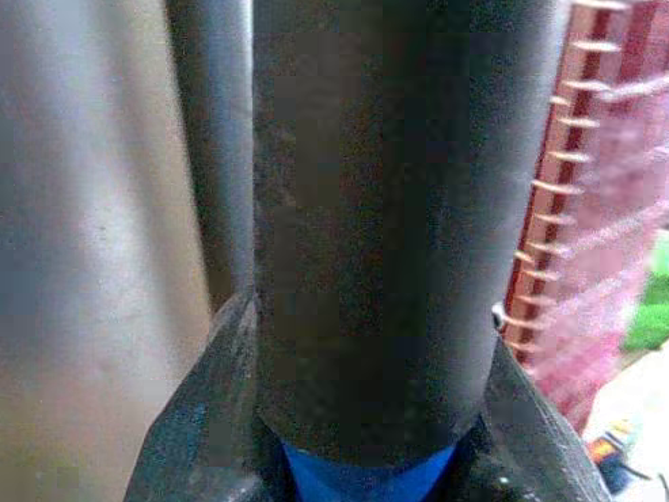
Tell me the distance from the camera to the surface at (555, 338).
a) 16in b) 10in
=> a) 16in
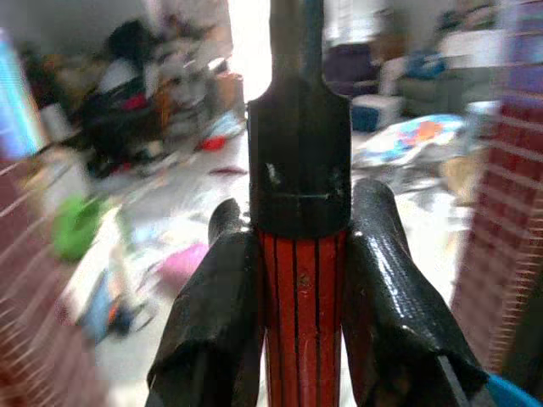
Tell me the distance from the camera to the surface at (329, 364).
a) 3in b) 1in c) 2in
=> a) 3in
